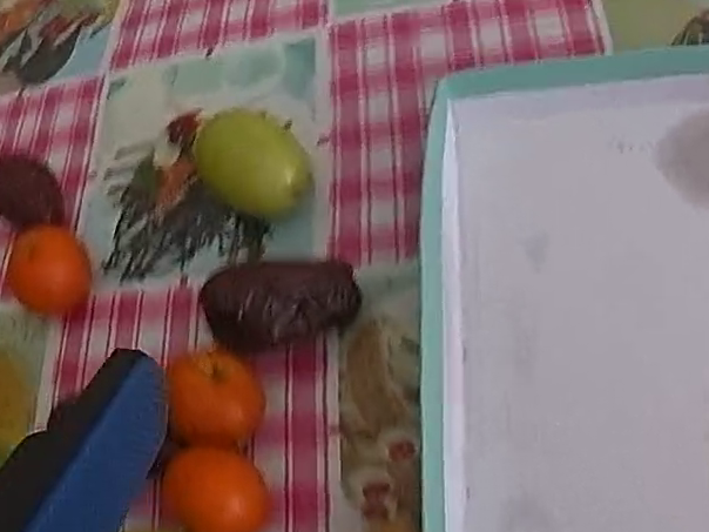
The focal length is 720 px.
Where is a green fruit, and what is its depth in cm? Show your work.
Position in the image: (252, 163)
Endpoints: (223, 200), (282, 124)
Size in pixels = √((282 - 223)² + (200 - 124)²) = 96 px
Real size ≈ 3.6 cm
Depth = focal length · real size / size in pixels = 720 · 3.6 / 96 = 27.0 cm
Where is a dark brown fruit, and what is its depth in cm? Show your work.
Position in the image: (282, 304)
Endpoints: (203, 316), (360, 290)
Size in pixels = √((360 - 203)² + (316 - 290)²) = 159 px
Real size ≈ 5.4 cm
Depth = focal length · real size / size in pixels = 720 · 5.4 / 159 = 24.5 cm
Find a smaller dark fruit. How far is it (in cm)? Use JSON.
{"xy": [26, 190], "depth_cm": 28.1}
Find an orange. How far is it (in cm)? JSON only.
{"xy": [49, 269], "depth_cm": 25.2}
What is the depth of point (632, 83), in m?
0.269
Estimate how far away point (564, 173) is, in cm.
26.7
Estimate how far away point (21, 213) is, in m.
0.279
